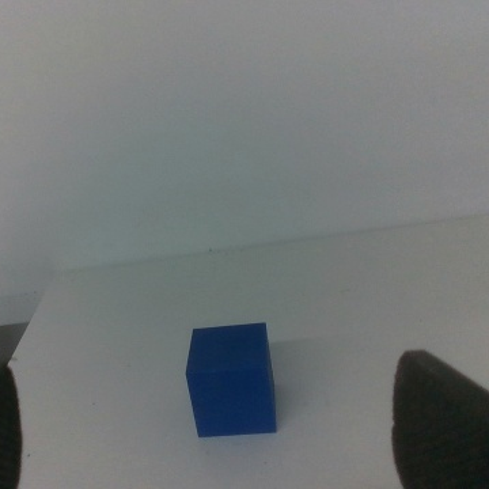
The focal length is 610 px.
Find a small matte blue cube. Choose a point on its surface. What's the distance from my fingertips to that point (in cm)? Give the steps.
Where the fingertips would meet: pixel (206, 405), depth ~ 11.9 cm
Small matte blue cube: pixel (230, 374), depth ~ 37.1 cm
Ahead = object depth - fingertip depth = 37.1 - 11.9 = 25.2 cm
Right of the fingertips ~ 2.3 cm
Down from the fingertips ~ 4.7 cm
Distance = sqrt(ahead**2 + right**2 + down**2) = sqrt(25.2**2 + 2.3**2 + 4.7**2) = 25.7 cm
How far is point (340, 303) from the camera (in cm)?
51.6
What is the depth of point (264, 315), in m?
0.520
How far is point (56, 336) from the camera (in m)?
0.547
